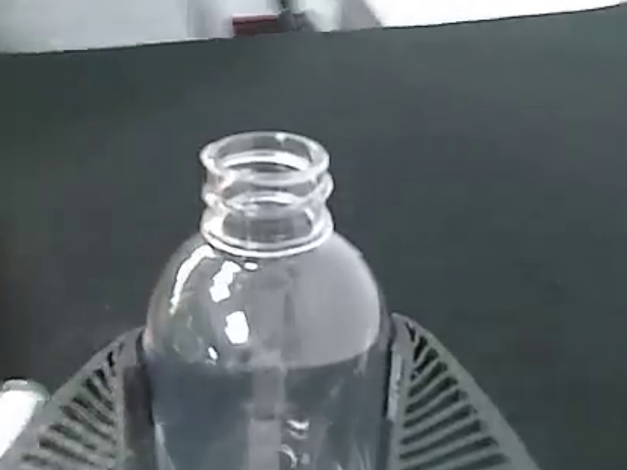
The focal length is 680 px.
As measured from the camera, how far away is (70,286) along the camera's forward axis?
1.039ft

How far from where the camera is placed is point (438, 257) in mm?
333

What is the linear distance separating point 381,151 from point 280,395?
289 millimetres

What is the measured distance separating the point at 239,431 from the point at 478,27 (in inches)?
16.82

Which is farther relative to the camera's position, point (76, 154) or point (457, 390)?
point (76, 154)

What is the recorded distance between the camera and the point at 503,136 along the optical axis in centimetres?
39.8

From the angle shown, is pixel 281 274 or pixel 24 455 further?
pixel 281 274

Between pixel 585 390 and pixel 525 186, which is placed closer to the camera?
pixel 585 390

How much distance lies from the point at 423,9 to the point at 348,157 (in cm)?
57.8

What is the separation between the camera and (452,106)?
417 mm

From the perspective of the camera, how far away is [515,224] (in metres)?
0.348

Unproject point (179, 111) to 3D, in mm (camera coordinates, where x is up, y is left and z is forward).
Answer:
(75, 81, 409)

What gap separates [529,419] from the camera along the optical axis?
0.275 meters

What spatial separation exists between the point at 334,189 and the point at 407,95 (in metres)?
0.098

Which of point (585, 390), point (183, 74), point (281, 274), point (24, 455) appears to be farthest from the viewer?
point (183, 74)

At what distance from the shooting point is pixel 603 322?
0.308 m

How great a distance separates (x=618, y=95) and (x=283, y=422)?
385 millimetres

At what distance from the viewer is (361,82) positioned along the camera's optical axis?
43.4cm

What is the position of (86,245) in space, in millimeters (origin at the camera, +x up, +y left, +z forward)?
(-5, 111, 334)

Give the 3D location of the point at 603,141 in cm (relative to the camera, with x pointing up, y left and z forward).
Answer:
(5.3, -16.5, 39.6)

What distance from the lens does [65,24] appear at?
46.4cm

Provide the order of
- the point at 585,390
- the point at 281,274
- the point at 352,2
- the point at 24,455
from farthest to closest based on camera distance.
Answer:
the point at 352,2, the point at 585,390, the point at 281,274, the point at 24,455

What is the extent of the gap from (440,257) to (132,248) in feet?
0.493
